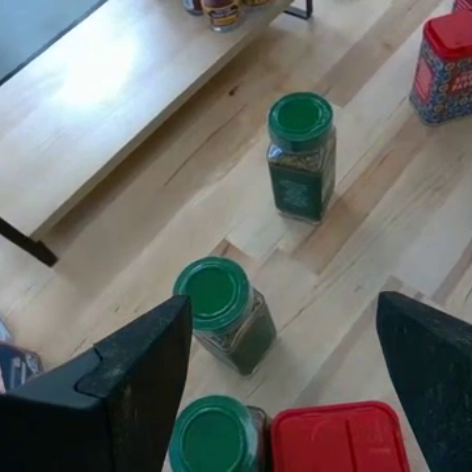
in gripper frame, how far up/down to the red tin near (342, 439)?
11.3 cm down
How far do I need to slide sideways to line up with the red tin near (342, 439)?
4.2 cm right
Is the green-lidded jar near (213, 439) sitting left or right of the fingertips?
left
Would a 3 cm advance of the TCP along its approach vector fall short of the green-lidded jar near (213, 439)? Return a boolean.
true
